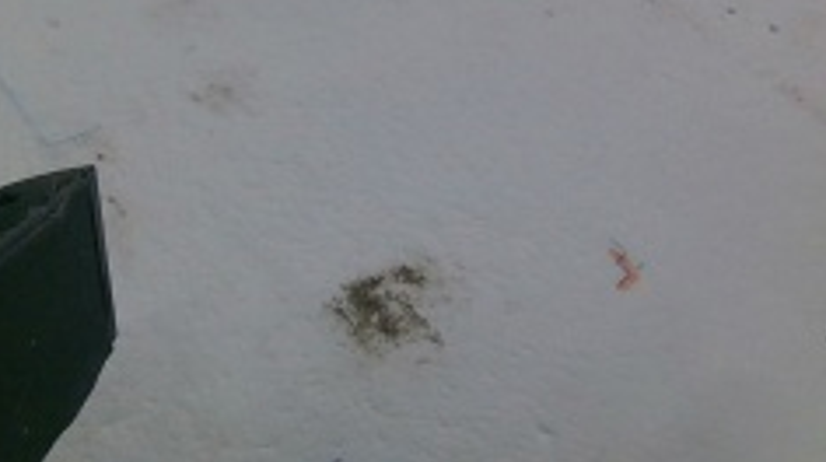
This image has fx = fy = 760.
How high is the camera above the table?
approx. 13.4 centimetres
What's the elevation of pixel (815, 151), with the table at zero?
approx. 0.0 centimetres
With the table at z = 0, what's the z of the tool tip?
approx. 5.0 centimetres
